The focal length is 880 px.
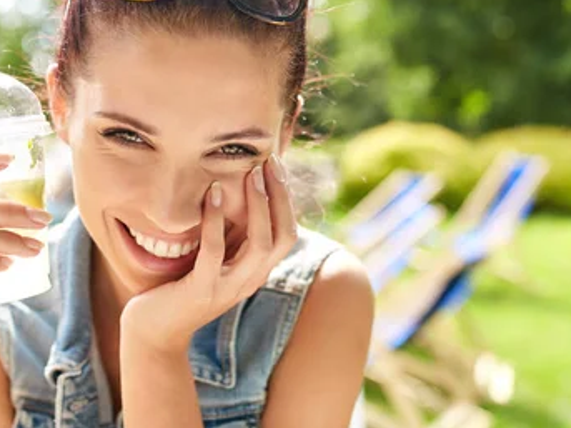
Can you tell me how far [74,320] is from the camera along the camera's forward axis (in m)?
1.72

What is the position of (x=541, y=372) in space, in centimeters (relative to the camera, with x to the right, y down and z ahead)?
(173, 107, 604)

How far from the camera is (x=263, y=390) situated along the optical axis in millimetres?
1691

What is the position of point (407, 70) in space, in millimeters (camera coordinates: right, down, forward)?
(3561, -4204, 25807)

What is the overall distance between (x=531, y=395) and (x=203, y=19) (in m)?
4.75

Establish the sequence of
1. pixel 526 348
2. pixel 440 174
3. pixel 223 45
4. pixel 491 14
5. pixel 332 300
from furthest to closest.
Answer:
pixel 491 14 → pixel 440 174 → pixel 526 348 → pixel 332 300 → pixel 223 45

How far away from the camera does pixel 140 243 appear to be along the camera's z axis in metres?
1.51

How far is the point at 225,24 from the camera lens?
1444 millimetres

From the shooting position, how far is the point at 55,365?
1.67m

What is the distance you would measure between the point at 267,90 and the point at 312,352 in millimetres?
512

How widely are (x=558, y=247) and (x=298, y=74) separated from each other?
10164mm

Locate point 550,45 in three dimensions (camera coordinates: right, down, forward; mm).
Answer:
(7506, -4777, 25087)

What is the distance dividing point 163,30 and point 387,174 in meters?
13.6

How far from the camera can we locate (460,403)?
529 centimetres

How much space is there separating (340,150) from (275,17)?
15609 millimetres

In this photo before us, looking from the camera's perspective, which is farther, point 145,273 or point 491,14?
point 491,14

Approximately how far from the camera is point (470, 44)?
80.4 feet

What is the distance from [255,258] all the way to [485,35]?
24.5 meters

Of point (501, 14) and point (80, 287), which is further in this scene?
point (501, 14)

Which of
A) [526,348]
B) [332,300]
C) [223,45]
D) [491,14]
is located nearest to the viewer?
[223,45]

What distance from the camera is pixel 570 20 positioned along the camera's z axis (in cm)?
2487

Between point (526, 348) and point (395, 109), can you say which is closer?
point (526, 348)

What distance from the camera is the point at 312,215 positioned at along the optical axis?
2167 millimetres
